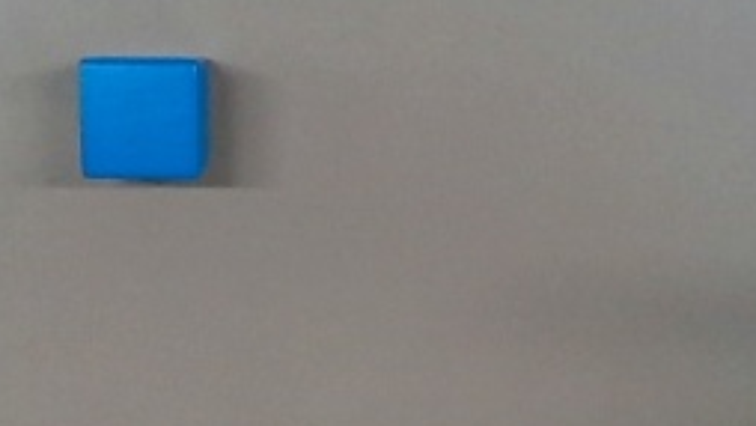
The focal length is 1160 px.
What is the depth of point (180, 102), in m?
0.48
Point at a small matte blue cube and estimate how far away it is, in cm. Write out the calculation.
Location: (144, 102)
Edge pixels: (81, 119), (206, 119)
Span in pixels = 206 - 81 = 125 px
Physical span ≈ 5.2 cm
Distance = focal length * physical span / span in pixels = 1160 * 5.2 / 125 = 48.3 cm
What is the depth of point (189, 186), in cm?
53.6
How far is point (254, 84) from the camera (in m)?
0.52
